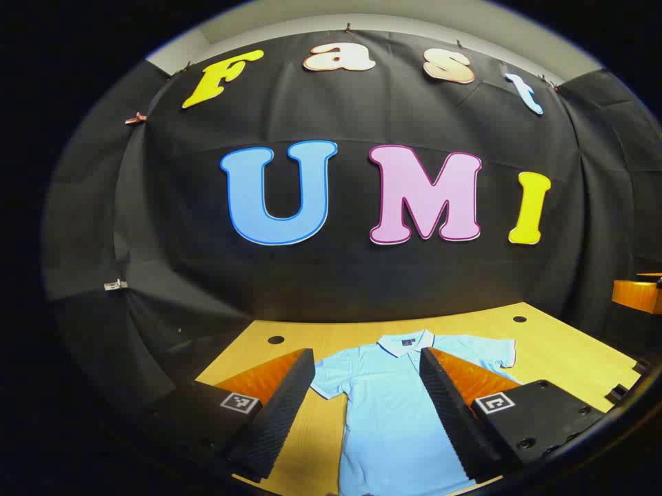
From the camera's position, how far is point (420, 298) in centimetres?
66.1

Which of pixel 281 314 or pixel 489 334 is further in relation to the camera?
pixel 281 314

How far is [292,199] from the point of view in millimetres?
590

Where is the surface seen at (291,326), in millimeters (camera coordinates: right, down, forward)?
(-147, 303, 726)

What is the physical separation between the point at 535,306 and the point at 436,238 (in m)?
0.61

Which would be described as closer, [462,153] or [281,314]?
[462,153]

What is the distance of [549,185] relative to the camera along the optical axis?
483 millimetres

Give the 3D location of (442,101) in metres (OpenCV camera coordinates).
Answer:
(0.326, -0.553, 0.506)

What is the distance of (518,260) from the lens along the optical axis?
1.909ft

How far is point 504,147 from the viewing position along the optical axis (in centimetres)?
49.8

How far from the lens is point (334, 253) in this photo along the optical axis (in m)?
0.63

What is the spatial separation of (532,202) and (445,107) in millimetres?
483

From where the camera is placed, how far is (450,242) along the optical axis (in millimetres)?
593

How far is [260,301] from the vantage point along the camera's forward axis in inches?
27.84

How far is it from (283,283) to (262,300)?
113 millimetres

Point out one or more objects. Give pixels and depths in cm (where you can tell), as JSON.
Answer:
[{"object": "light blue polo shirt", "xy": [385, 406], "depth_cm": 31.4}, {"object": "collar", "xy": [405, 342], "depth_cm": 57.1}, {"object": "wooden table", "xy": [569, 359]}]

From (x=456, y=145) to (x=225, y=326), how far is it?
102.9 cm
